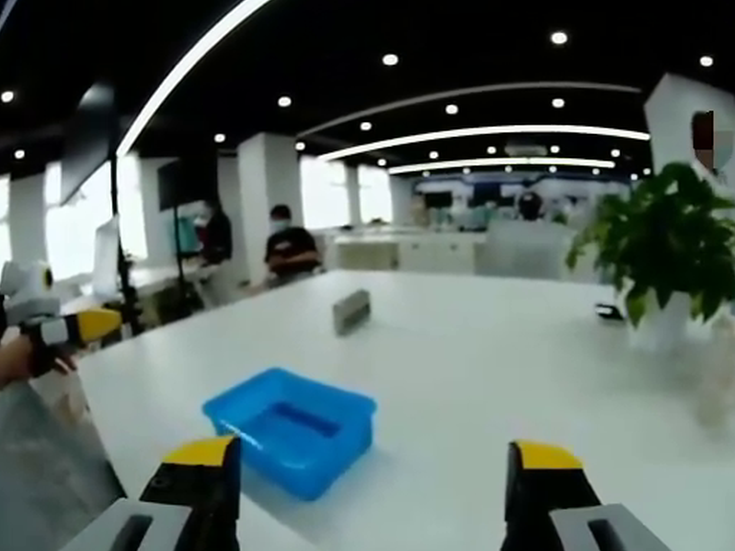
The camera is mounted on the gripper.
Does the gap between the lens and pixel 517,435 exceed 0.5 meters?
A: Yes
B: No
B
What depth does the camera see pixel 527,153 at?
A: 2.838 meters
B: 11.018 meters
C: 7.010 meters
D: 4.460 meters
D
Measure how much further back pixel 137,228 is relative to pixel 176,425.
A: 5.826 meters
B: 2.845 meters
B
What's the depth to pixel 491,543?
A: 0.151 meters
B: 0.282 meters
A
